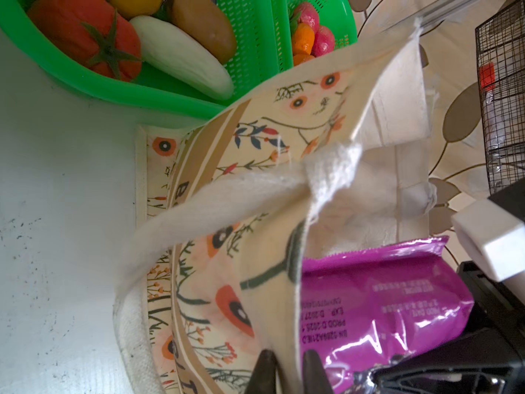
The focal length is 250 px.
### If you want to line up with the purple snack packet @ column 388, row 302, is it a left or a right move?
From the hand's current position, the purple snack packet @ column 388, row 302 is to the right.

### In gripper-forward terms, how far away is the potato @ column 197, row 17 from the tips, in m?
The approach-axis offset between the TCP and the potato @ column 197, row 17 is 0.304 m.

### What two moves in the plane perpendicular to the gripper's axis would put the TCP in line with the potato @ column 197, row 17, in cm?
Aligning the claw with the potato @ column 197, row 17 in the tool frame takes 10.5 cm to the left and 15.9 cm up.

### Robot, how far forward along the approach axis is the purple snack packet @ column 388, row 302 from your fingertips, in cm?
Counting only the direction the gripper points, the purple snack packet @ column 388, row 302 is ahead of the jaw tips by 4.7 cm.

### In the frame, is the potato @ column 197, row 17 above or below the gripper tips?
In the frame, the potato @ column 197, row 17 is above the gripper tips.

